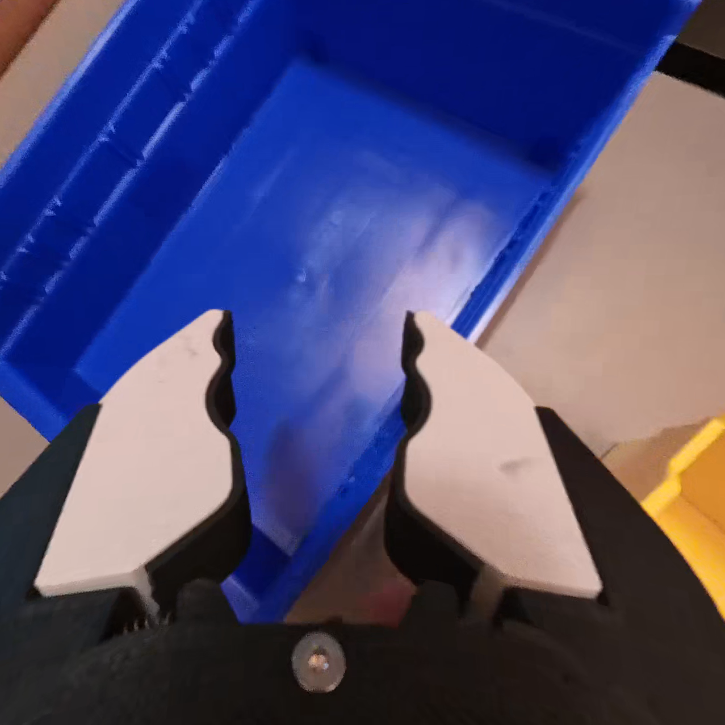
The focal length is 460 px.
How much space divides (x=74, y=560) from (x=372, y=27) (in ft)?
0.935

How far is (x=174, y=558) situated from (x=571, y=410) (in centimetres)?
22.5

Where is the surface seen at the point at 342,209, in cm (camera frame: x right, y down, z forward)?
(-1.3, -9.4, 27.4)

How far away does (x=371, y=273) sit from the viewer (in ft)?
0.873

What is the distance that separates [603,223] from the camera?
0.256 meters

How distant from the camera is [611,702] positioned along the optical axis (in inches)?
2.03

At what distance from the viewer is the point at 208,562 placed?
70mm

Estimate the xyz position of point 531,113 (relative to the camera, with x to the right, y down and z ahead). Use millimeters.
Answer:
(86, -129, 240)

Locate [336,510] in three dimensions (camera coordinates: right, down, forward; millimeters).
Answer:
(-10, 53, 167)

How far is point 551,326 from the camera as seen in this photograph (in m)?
0.253

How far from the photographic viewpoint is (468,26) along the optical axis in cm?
21.6

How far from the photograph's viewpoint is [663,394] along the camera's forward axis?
242 mm

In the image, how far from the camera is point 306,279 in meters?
0.270

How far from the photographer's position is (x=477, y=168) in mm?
267
